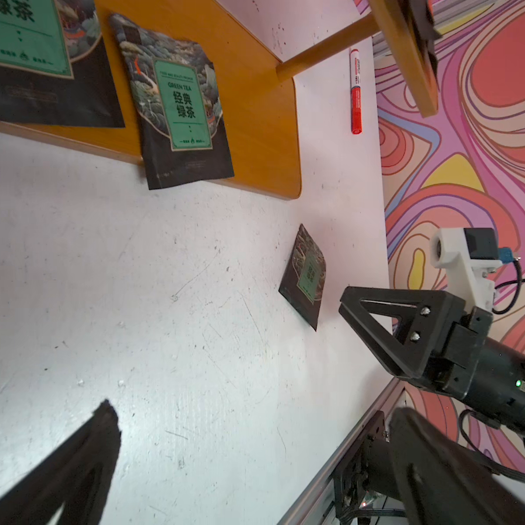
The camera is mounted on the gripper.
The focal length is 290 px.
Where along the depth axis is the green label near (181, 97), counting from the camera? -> 0.190 m
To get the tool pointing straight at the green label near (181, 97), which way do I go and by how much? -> left 0.047 m, up 0.089 m
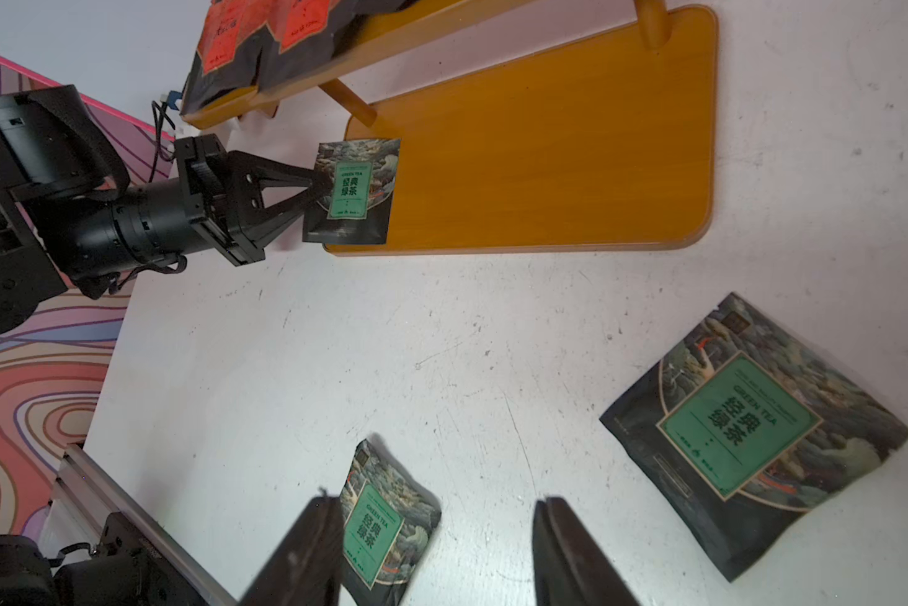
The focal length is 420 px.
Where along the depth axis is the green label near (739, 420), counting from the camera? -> 0.186 m
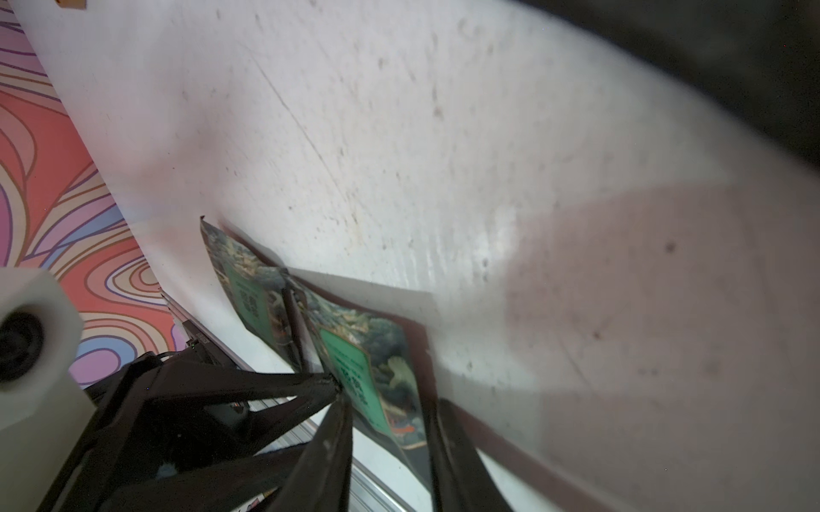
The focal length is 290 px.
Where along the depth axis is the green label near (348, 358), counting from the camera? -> 0.120 m
